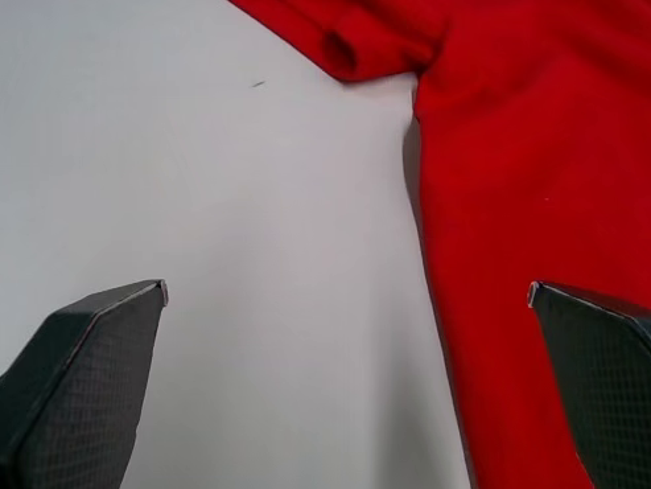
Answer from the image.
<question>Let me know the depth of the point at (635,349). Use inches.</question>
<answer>2.7 in from the camera.</answer>
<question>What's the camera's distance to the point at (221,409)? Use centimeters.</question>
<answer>The point at (221,409) sits about 13.2 cm away.</answer>
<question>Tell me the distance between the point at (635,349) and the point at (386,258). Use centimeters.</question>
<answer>It comes to 10.3 cm.</answer>
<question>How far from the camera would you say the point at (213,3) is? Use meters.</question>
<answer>The point at (213,3) sits about 0.254 m away.</answer>
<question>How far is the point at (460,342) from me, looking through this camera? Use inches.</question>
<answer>6.0 in or so.</answer>
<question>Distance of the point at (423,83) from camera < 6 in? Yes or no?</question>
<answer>No</answer>
